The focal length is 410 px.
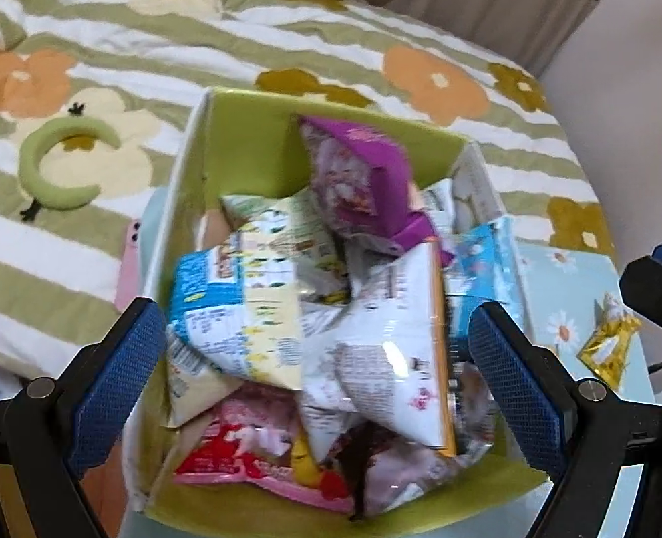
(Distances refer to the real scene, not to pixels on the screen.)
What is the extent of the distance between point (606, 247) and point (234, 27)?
1.031 metres

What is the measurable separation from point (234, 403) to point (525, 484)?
0.628 ft

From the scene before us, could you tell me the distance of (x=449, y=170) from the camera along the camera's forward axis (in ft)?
1.238

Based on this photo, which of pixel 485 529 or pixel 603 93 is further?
pixel 603 93

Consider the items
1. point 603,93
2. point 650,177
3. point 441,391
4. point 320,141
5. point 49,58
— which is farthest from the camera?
point 603,93

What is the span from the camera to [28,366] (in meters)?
0.440

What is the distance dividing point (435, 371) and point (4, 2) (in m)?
0.997

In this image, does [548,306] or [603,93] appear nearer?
[548,306]

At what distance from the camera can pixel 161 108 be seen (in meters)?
0.632

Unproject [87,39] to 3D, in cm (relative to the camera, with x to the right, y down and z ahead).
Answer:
(-50.5, -44.7, 63.4)

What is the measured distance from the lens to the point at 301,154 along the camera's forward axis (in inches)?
13.28

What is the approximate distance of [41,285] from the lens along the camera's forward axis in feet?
1.503

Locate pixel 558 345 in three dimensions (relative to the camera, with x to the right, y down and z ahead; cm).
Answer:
(28.3, 10.7, 45.4)

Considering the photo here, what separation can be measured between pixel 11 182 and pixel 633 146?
1.429 metres

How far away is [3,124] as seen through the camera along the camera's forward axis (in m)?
0.502

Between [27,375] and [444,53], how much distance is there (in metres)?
1.227

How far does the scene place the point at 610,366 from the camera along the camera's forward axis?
1.422 ft

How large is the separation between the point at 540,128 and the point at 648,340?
0.659m

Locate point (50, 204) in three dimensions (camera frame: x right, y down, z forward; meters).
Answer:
(-0.407, -0.076, 0.491)

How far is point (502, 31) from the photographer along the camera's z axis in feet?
3.843

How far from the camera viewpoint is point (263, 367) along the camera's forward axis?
0.702 ft

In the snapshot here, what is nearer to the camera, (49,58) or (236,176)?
(236,176)

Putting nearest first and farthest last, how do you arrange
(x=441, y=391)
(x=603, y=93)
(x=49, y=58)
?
1. (x=441, y=391)
2. (x=49, y=58)
3. (x=603, y=93)
